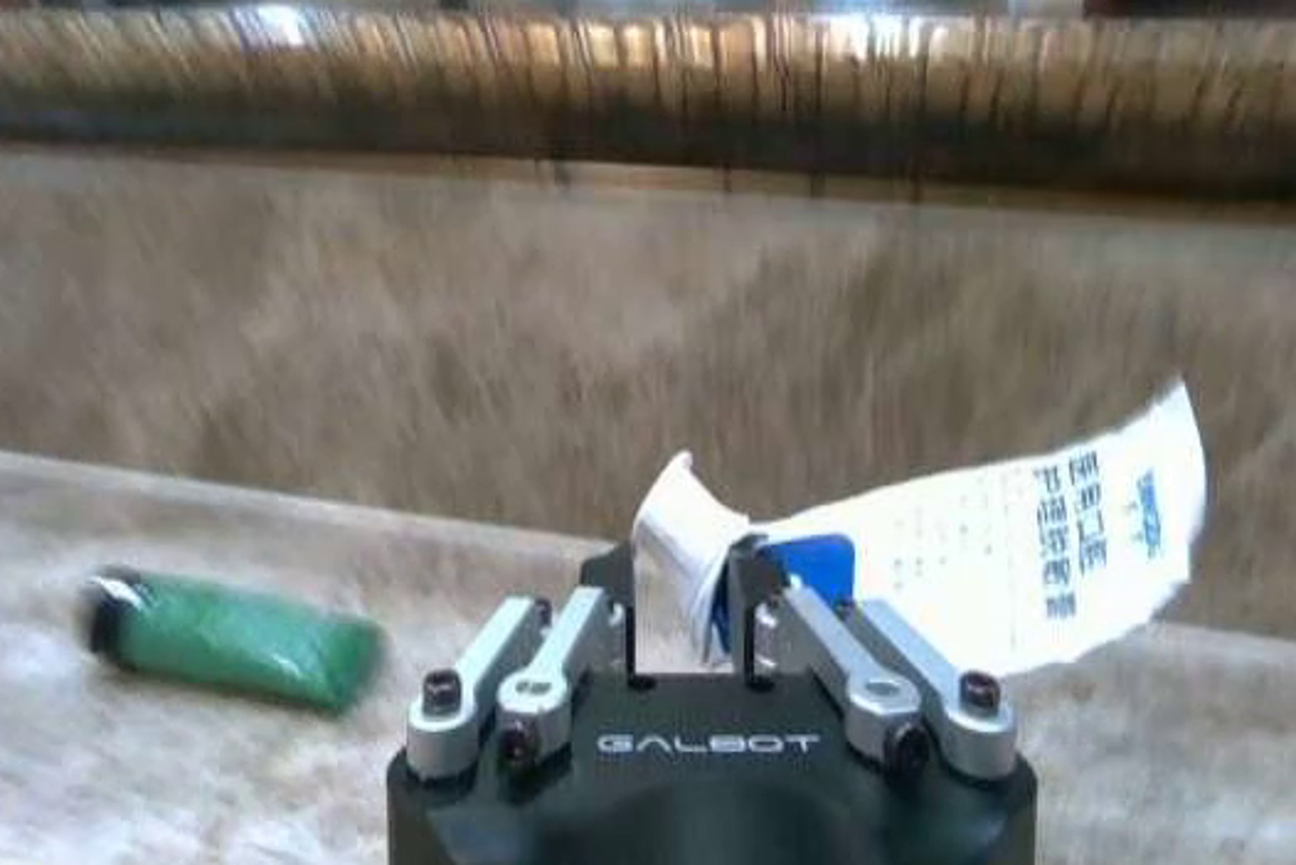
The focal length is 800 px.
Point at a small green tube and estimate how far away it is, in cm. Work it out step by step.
Pixel: (208, 634)
Edge pixels: (85, 608), (369, 669)
Size in pixels = sqrt((369 - 85)**2 + (669 - 608)**2) = 290 px
True size ~ 10.1 cm
Distance = focal length * true size / size in pixels = 800 * 10.1 / 290 = 27.9 cm
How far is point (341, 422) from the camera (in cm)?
39.0
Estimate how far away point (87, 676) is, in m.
0.289
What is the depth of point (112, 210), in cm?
40.2
